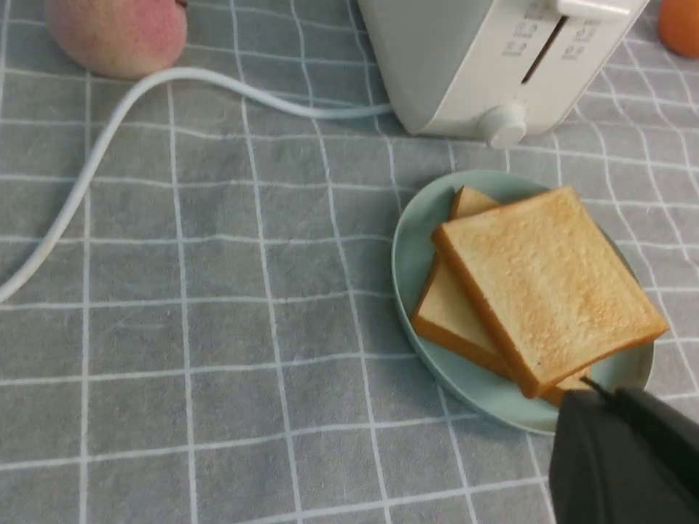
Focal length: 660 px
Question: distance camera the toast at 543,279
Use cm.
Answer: The toast at 543,279 is at a depth of 39.1cm.

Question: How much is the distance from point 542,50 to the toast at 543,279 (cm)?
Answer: Point 542,50 and the toast at 543,279 are 14.2cm apart.

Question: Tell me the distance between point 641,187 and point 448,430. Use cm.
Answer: A string stretched from point 641,187 to point 448,430 would measure 29.7cm.

